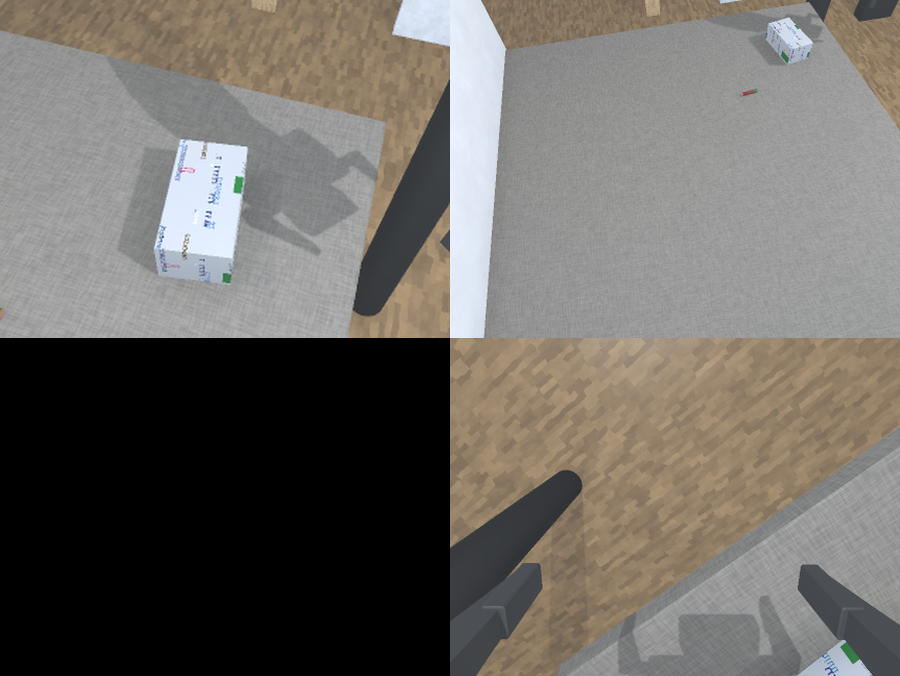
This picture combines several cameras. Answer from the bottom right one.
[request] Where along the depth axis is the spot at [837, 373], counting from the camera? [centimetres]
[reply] 93.5 centimetres.
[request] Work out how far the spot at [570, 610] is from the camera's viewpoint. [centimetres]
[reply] 113.0 centimetres.
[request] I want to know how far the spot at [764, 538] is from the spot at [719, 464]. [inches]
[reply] 29.5 inches.
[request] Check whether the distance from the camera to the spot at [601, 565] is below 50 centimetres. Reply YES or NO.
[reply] NO.
